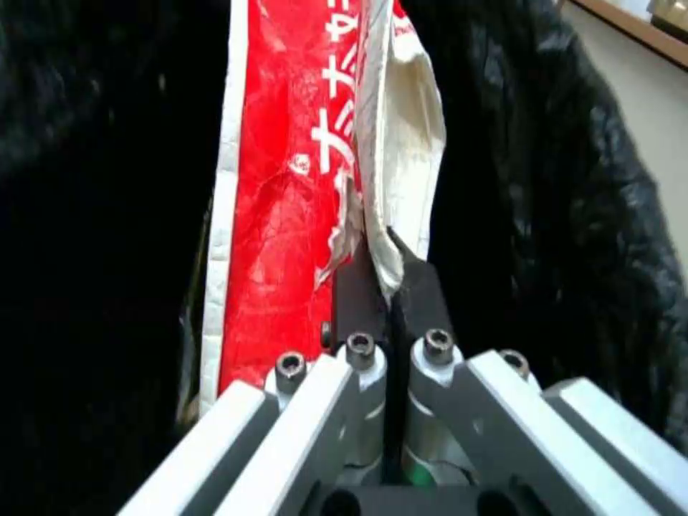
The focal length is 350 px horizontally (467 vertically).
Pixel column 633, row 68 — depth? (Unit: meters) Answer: Approx. 0.448 m.
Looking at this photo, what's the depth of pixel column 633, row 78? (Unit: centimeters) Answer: Approx. 44.7 cm.
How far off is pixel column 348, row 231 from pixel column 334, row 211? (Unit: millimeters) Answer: Approx. 8 mm.
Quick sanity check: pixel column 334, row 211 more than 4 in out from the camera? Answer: Yes.
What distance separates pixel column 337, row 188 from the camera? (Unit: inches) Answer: Approx. 5.5 in.
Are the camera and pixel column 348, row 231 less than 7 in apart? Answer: Yes.
